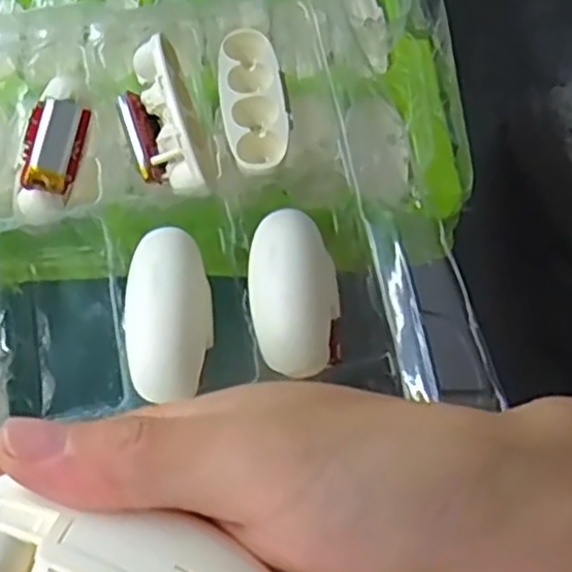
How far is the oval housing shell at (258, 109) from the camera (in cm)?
28.3
